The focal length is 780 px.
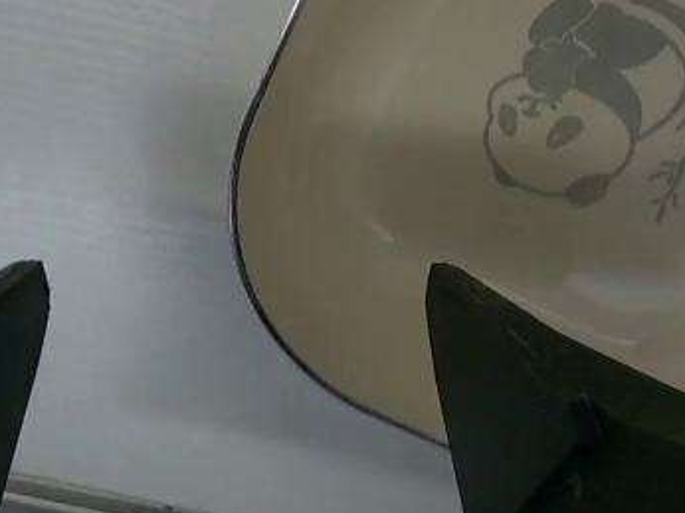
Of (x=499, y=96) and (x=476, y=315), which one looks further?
(x=499, y=96)

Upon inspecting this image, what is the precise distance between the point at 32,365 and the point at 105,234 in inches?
2.16

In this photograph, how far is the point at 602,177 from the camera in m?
0.18

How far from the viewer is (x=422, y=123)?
0.571 feet

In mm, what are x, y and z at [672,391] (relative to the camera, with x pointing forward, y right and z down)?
(90, 36, 14)

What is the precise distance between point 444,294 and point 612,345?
0.08 meters

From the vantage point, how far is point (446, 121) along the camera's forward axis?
0.571 ft

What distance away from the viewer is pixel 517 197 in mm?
181

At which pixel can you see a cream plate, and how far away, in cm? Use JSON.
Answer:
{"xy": [602, 111], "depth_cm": 17.2}

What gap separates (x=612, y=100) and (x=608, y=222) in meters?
0.03

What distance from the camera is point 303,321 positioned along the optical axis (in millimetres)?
194

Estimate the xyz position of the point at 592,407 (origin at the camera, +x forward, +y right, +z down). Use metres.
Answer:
(0.085, 0.026, 0.015)

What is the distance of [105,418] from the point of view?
0.683ft

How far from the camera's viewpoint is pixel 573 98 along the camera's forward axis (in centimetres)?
17.1

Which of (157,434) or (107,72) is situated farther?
(157,434)

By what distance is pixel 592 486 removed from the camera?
7.9cm

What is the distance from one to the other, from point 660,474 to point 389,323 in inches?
5.07

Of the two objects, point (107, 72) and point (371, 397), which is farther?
point (371, 397)
